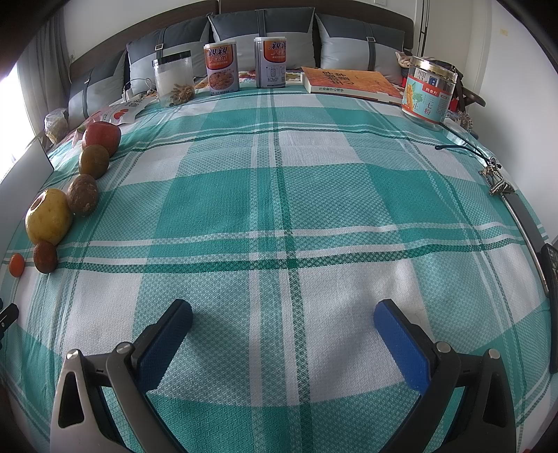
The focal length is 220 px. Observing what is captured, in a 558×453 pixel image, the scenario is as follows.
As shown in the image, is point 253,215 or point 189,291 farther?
point 253,215

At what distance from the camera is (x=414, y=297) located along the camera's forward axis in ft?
0.359

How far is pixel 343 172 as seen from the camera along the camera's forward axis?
179 mm

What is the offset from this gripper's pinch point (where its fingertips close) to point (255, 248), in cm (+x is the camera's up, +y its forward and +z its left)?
(3.0, 0.3, 1.8)

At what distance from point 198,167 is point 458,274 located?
0.794 feet

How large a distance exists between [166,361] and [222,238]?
8.5 cm

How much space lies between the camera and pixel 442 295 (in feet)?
0.353

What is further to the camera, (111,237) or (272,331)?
(111,237)

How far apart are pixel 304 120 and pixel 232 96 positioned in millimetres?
196

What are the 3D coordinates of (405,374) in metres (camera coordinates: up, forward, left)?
(-0.056, 0.064, -0.051)

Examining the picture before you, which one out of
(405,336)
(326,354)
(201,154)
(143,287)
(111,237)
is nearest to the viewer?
(405,336)

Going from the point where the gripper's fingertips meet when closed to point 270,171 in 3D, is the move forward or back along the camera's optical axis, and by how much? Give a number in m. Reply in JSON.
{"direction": "forward", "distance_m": 0.050}

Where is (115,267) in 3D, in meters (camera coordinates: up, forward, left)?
(-0.021, 0.122, 0.124)

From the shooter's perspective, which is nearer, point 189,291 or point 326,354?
point 326,354

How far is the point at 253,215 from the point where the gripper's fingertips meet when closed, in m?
0.060

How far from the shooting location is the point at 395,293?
0.367 ft

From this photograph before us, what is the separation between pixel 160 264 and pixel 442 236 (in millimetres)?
209

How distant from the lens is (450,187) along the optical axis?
0.172m

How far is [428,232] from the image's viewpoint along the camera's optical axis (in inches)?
5.42

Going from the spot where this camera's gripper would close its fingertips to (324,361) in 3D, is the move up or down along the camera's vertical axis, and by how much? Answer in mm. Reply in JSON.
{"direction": "down", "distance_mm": 24}

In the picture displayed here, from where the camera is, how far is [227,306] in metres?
0.110

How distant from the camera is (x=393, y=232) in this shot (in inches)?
5.45

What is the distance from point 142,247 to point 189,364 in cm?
9.1

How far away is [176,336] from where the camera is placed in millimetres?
85

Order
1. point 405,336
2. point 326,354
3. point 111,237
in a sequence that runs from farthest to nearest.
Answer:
point 111,237, point 326,354, point 405,336

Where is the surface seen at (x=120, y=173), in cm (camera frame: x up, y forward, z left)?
(8.0, 19.5, 19.5)

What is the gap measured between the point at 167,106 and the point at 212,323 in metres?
0.452
